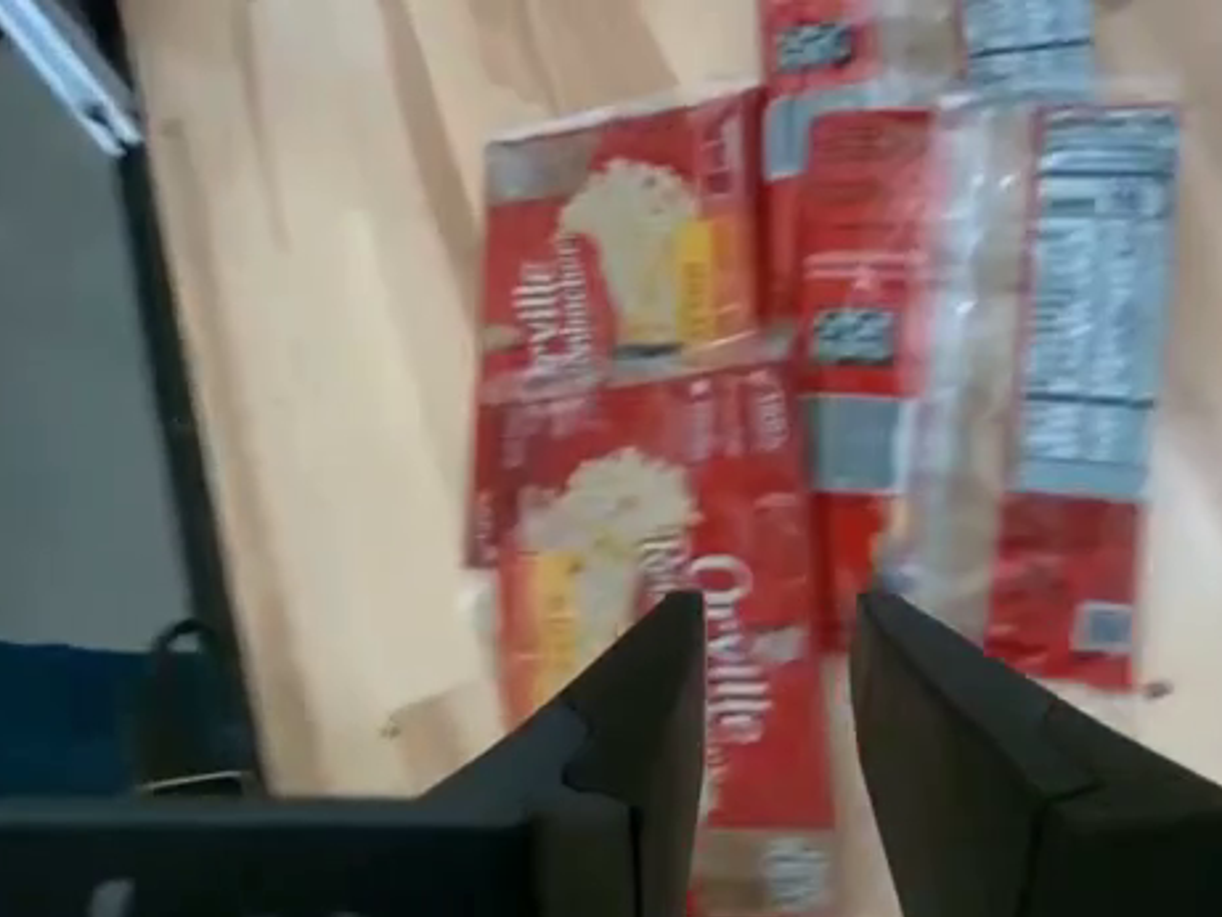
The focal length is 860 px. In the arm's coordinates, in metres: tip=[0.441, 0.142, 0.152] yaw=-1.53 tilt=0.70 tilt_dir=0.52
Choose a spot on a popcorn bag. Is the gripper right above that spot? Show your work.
Popcorn bag: at (653, 478)
Where the gripper would land: (909, 666)
Offset right in the image ≈ -0.077 m
Offset up in the image ≈ 0.059 m
Image right, in the arm's axes = (cos(yaw), sin(yaw)) = (cos(-1.53), sin(-1.53)) = (0.041, -0.999)
Image up, in the arm's axes = (-sin(yaw), cos(yaw)) = (0.999, 0.041)
Move = offset right * image right + offset up * image up = -0.077 * (0.041, -0.999) + 0.059 * (0.999, 0.041) = (0.056, 0.079) m
New position = tip + move = (0.441, 0.142) + (0.056, 0.079) = (0.497, 0.221) m
Length of the move = sqrt(0.056^2 + 0.079^2) = 0.097 m
Lined up (within 0.02 m)? 0.097 >= 0.02, so no
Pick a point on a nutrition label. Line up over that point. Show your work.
Nutrition label: at (1106, 155)
Where the gripper would land: (909, 666)
Offset right in the image ≈ 0.063 m
Offset up in the image ≈ 0.141 m
Image right, in the arm's axes = (cos(yaw), sin(yaw)) = (cos(-1.53), sin(-1.53)) = (0.041, -0.999)
Image up, in the arm's axes = (-sin(yaw), cos(yaw)) = (0.999, 0.041)
Move = offset right * image right + offset up * image up = 0.063 * (0.041, -0.999) + 0.141 * (0.999, 0.041) = (0.143, -0.057) m
New position = tip + move = (0.441, 0.142) + (0.143, -0.057) = (0.584, 0.085) m
Length of the move = sqrt(0.143^2 + (-0.057)^2) = 0.154 m
Lined up before the move (within 0.02 m)? 0.154 >= 0.02, so no
